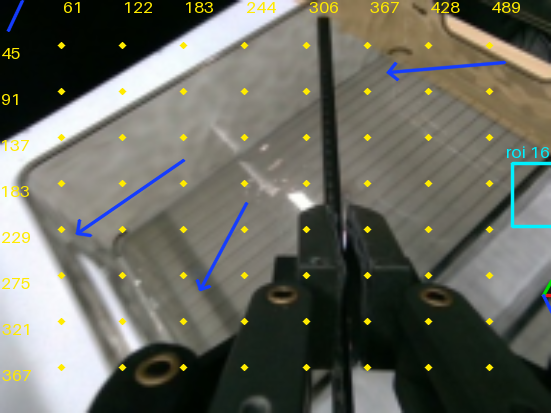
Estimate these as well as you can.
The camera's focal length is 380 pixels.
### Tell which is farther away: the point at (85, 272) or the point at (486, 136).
point at (486, 136)

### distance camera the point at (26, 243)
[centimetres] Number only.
25.6

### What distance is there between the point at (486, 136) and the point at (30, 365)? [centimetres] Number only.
30.3

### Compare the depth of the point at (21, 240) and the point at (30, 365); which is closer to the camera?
point at (30, 365)

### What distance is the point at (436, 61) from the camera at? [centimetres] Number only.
26.4

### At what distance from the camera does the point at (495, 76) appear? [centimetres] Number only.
23.5

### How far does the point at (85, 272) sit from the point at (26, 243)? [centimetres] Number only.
12.5

